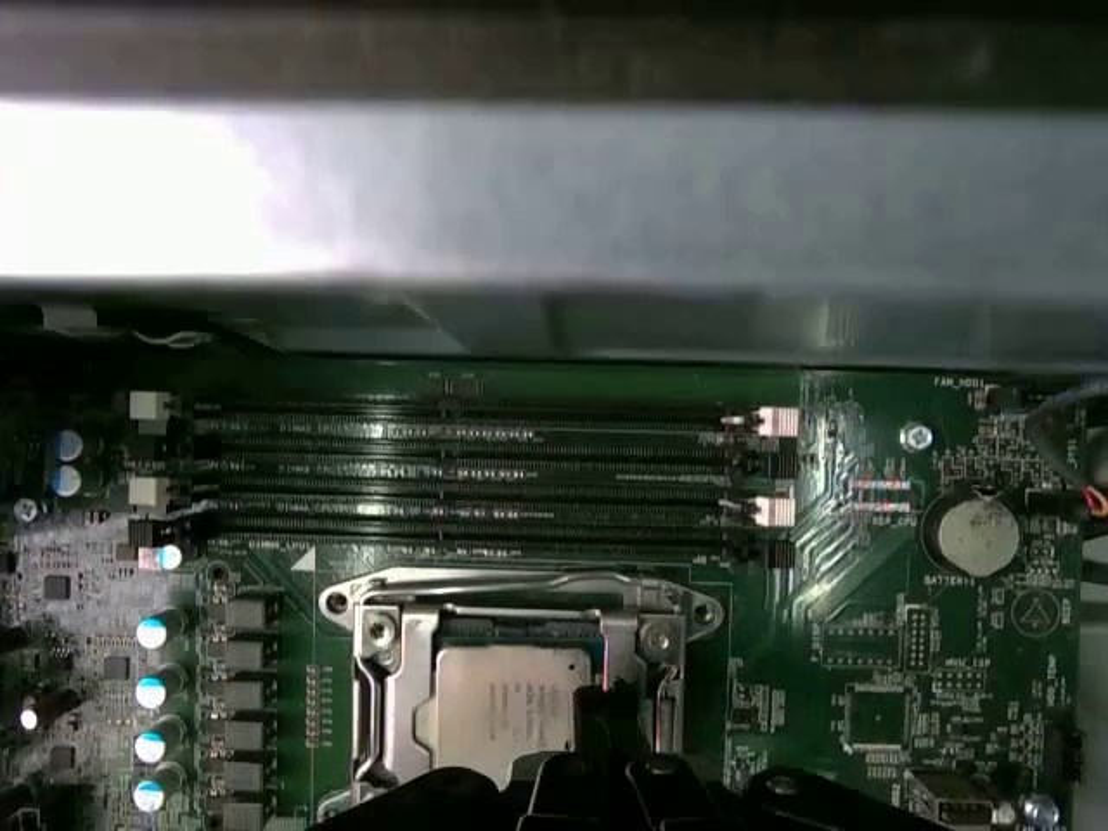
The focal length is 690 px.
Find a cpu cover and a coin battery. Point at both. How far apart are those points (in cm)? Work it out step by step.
Cpu cover: pixel (390, 688), depth: about 17.0 cm
Coin battery: pixel (970, 537), depth: about 16.7 cm
Offset across the image: about 14.8 cm
Depth offset = 17.0 - 16.7 = 0.3 cm
Straight-line distance = sqrt(offset across the image^2 + depth offset^2) = sqrt(14.8^2 + 0.3^2) = 14.8 cm
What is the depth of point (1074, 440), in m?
0.172
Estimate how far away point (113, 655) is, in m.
0.178
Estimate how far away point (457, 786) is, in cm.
9.8
